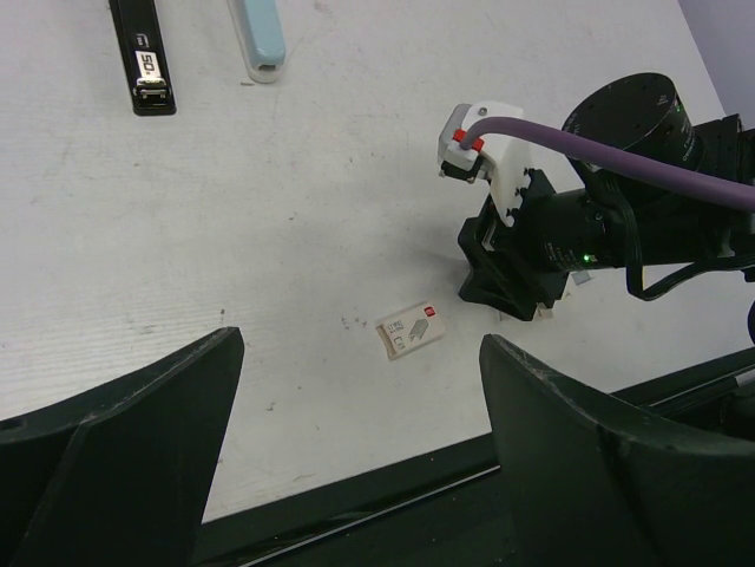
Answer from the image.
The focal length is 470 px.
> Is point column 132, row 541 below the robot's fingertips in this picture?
yes
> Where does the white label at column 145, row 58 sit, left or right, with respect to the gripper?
left
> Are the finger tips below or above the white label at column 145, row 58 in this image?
below
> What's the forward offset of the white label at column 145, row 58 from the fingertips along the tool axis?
11 in
